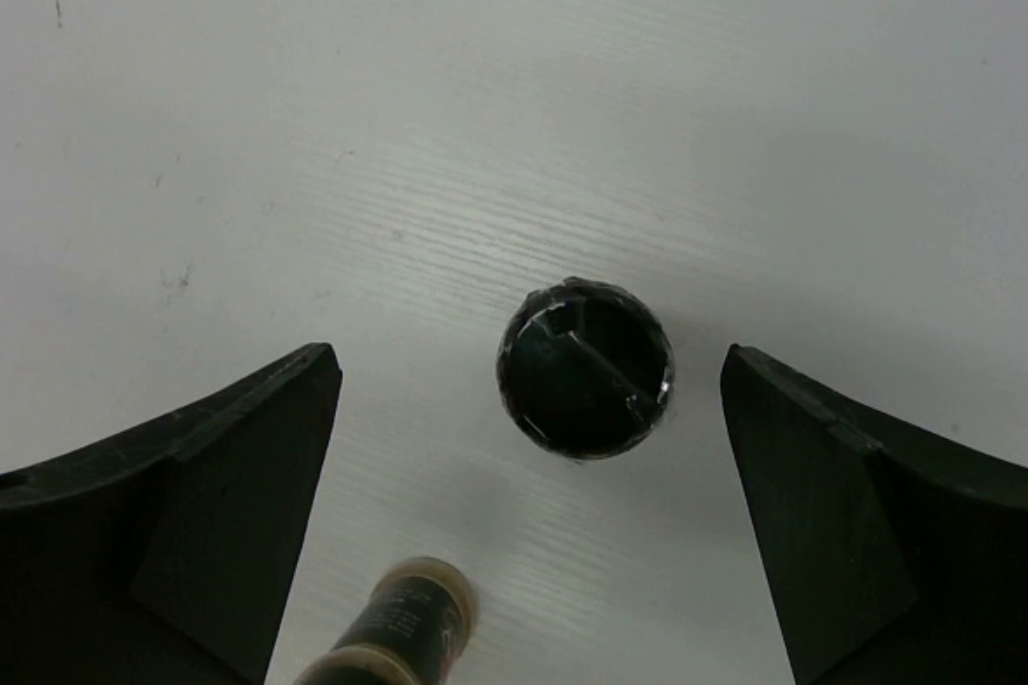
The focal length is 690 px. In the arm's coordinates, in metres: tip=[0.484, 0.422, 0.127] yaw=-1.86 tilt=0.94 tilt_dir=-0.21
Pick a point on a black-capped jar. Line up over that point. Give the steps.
Black-capped jar: at (584, 367)
Going straight down, the gripper lands at: (530, 357)
Gap right in the image: about 0.012 m
Gap up in the image: about -0.003 m
Image right, in the arm's axes = (cos(yaw), sin(yaw)) = (cos(-1.86), sin(-1.86)) = (-0.285, -0.958)
Image up, in the arm's axes = (-sin(yaw), cos(yaw)) = (0.958, -0.285)
Move = gap right * image right + gap up * image up = 0.012 * (-0.285, -0.958) + (-0.003) * (0.958, -0.285) = (-0.006, -0.011) m
Goal = tip + move = (0.484, 0.422) + (-0.006, -0.011) = (0.478, 0.411) m
Distance to move = sqrt((-0.006)^2 + (-0.011)^2) = 0.013 m
Lined up before the move (within 0.02 m)? 0.013 < 0.02, so yes
